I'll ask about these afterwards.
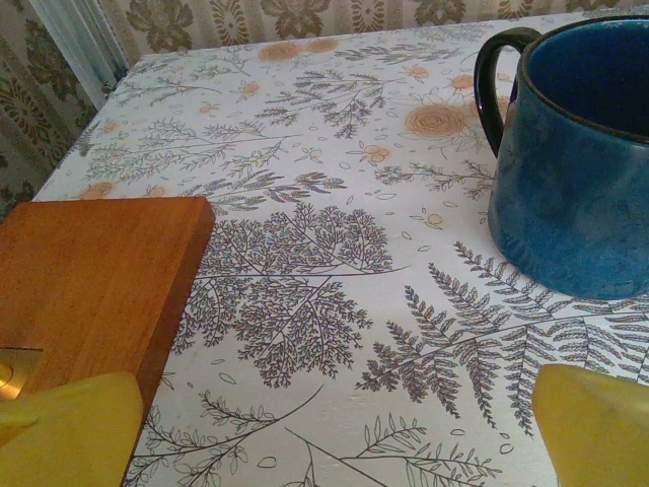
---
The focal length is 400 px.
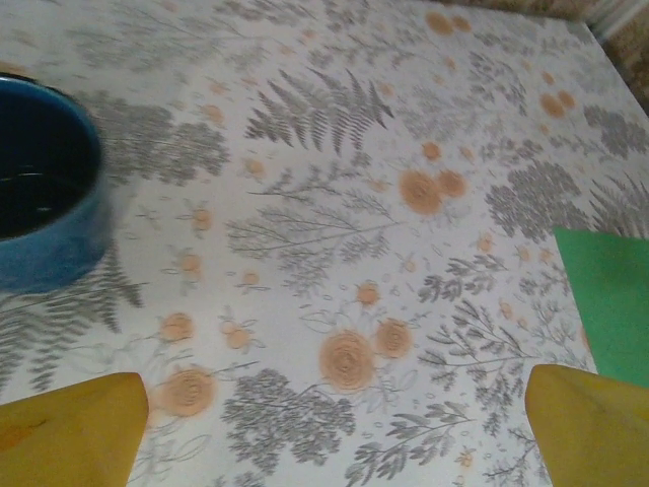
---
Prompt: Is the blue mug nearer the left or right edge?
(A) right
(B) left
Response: B

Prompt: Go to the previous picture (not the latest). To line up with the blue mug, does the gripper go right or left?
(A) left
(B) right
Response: B

